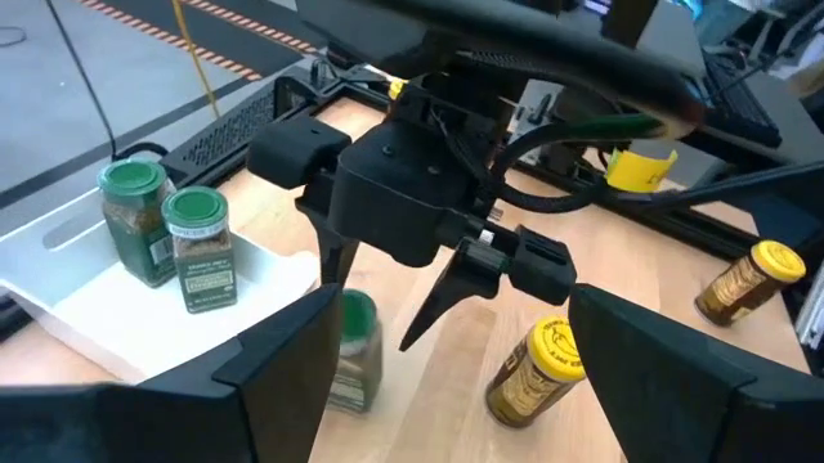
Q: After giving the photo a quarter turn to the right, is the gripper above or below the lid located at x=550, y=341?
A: Above.
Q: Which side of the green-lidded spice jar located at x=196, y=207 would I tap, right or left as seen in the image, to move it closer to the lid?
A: Left.
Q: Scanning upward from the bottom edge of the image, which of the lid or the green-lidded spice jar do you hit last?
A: The green-lidded spice jar.
